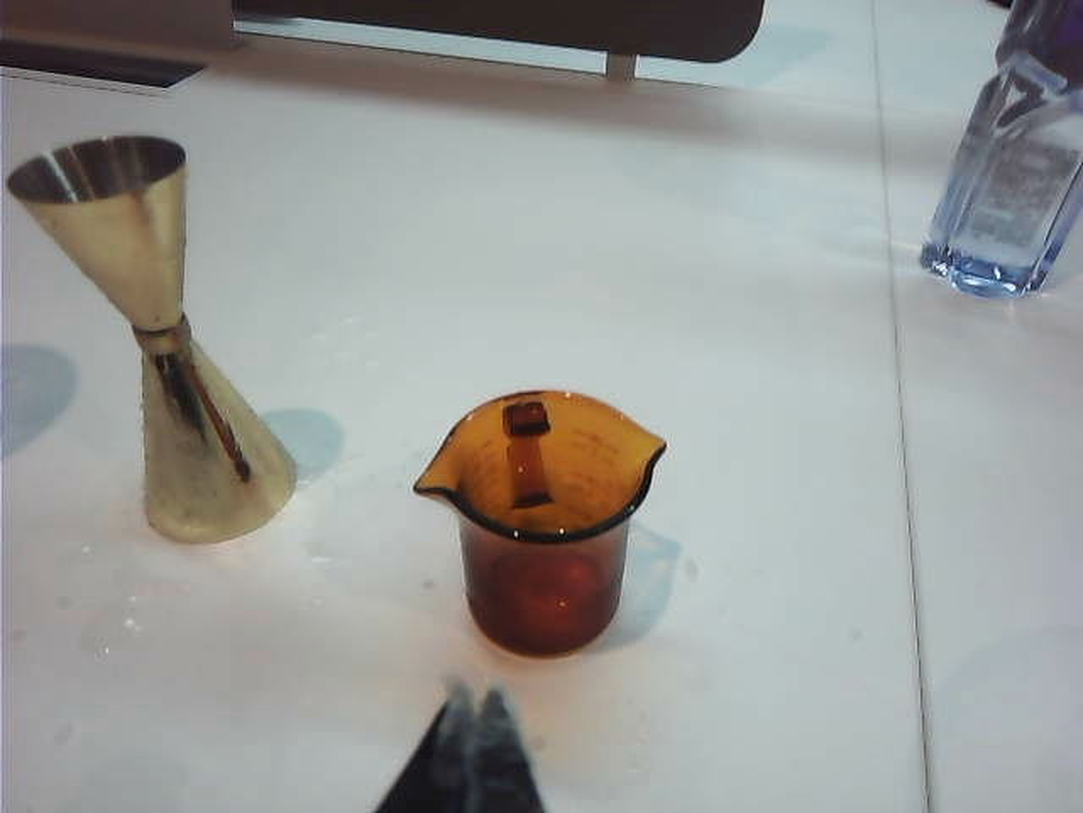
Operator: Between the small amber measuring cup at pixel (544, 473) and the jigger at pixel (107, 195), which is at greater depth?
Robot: the small amber measuring cup
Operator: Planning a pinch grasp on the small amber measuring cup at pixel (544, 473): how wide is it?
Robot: approx. 5.9 centimetres
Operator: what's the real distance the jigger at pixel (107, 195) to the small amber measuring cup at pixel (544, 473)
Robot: approx. 14.5 centimetres
